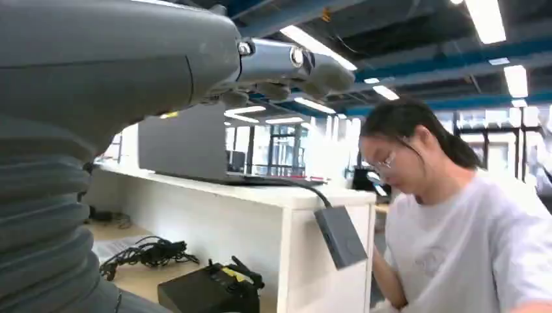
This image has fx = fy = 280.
<question>How much distance separates the camera from the spot at (116, 188)?</question>
<answer>Roughly 1119mm.</answer>
<question>Determine the distance from the spot at (370, 206) to the spot at (306, 244).</question>
<answer>Roughly 150mm.</answer>
<question>Which one is closer to the lens, the spot at (348, 290) or the spot at (338, 255), in this image?</question>
<answer>The spot at (338, 255) is the nearer one.</answer>
<question>What depth does the camera see the spot at (340, 223) at?</question>
<answer>Roughly 323mm from the viewpoint.</answer>
<question>Is it the case that the spot at (316, 266) is closer to the camera than the spot at (370, 206)?</question>
<answer>yes</answer>
<question>How far back from the lens is the spot at (306, 244)?</question>
<answer>It's 346mm away.</answer>
<question>If you measured straight from the spot at (116, 188) to the spot at (316, 266) with a ruler, what would you get?</question>
<answer>I'd say 1037mm.</answer>
<question>What's the length of the vector from the spot at (338, 255) to the spot at (348, 290)?</question>
<answer>approx 158mm</answer>
